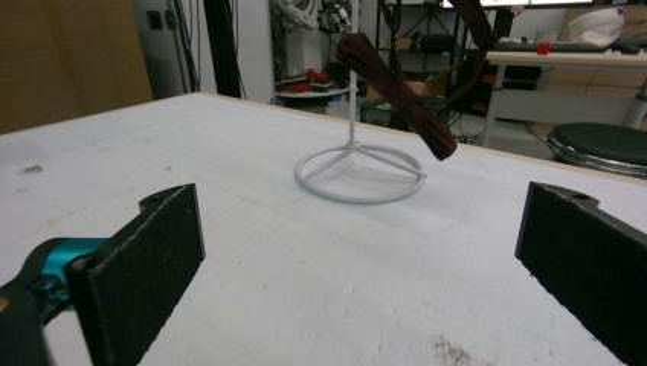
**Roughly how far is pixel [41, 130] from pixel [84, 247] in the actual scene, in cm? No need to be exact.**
Approximately 59 cm.

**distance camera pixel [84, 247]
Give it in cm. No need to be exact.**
Approximately 7 cm.

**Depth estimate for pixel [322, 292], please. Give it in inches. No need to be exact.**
Approximately 8 in.

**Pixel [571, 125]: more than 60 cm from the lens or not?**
Yes.

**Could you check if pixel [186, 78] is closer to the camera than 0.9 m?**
No.

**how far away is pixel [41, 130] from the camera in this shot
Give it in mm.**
Approximately 508 mm.

